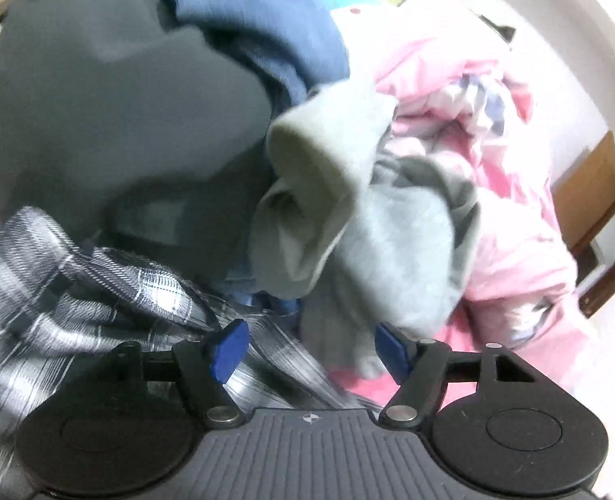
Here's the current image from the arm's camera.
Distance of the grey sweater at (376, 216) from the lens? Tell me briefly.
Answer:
It's 0.246 m away.
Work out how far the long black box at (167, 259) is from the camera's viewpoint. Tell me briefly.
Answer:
I can't tell, because I don't see any long black box.
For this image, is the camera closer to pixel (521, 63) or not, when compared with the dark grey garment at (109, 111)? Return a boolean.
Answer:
false
